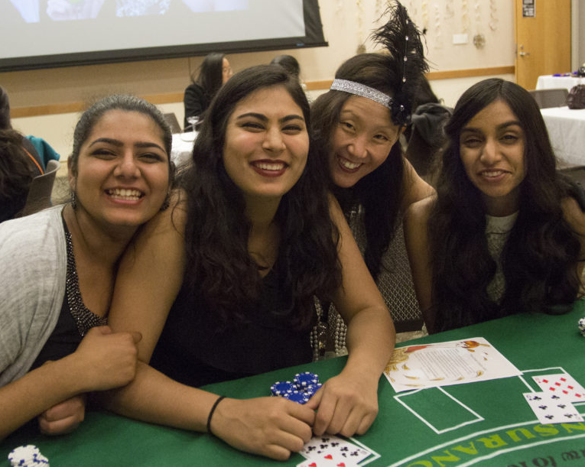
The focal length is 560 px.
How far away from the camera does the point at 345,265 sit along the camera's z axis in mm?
1665

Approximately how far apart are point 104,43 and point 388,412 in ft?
20.5

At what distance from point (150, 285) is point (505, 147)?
1153 mm

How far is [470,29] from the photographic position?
8.02m

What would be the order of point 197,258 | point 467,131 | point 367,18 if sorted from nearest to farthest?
point 197,258 < point 467,131 < point 367,18

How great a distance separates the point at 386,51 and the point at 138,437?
162 cm

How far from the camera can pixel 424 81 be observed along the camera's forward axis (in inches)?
97.3

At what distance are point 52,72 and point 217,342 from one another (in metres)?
5.91

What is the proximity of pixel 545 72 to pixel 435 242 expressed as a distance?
764cm

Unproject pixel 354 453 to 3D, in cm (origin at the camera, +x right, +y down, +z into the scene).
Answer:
(12, 42, 106)

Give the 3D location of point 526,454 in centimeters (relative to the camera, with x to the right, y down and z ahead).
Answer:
(43, 41, 103)

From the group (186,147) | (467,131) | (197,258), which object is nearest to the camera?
(197,258)

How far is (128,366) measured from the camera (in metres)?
1.25

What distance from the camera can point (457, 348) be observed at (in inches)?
56.9

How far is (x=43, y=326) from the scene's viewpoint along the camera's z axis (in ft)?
4.16

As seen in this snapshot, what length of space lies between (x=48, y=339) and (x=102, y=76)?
19.4ft

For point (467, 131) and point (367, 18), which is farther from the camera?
point (367, 18)

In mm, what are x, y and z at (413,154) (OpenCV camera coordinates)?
(821, -535, 3772)

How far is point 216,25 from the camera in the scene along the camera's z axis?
6657 mm

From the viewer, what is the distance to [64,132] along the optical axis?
21.5 ft

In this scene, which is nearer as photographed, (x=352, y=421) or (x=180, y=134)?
(x=352, y=421)

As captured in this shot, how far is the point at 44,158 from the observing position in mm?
3312
